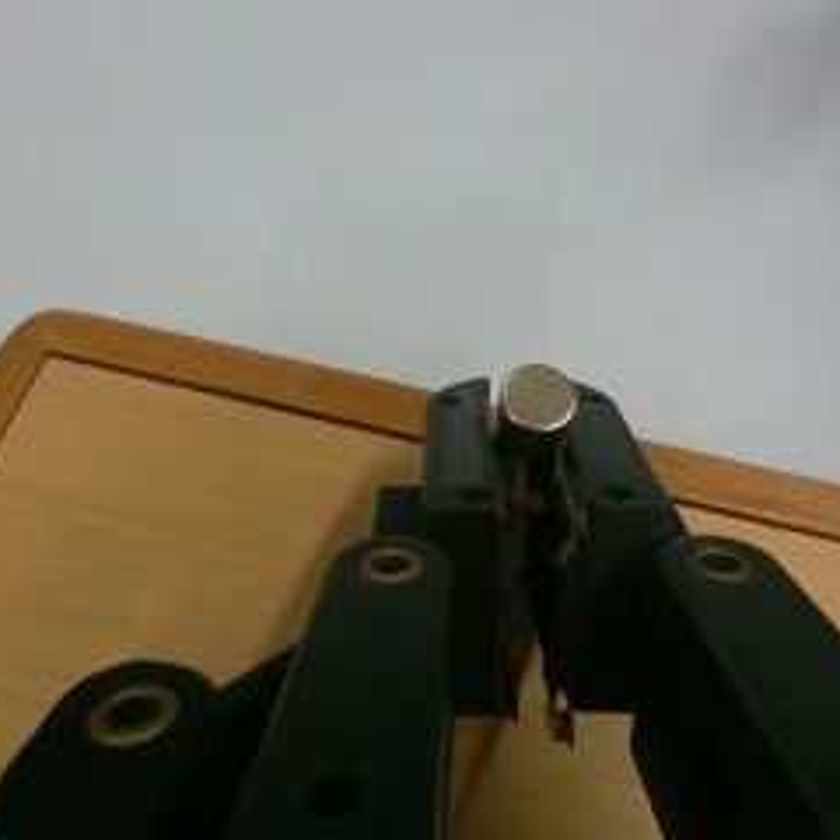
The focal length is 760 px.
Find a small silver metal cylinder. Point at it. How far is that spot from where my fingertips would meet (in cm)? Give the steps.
Where the fingertips would meet: pixel (506, 470), depth ≈ 11.4 cm
Small silver metal cylinder: pixel (533, 400), depth ≈ 8.8 cm
Ahead = object depth - fingertip depth = 8.8 - 11.4 = -2.6 cm
Right of the fingertips ≈ 0.1 cm
Down from the fingertips ≈ -1.0 cm
Straight-line distance = sqrt(ahead^2 + right^2 + down^2) = sqrt((-2.6)^2 + 0.1^2 + (-1.0)^2) = 2.8 cm
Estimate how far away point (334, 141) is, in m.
0.199
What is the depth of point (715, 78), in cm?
22.0
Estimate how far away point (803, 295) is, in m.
0.177
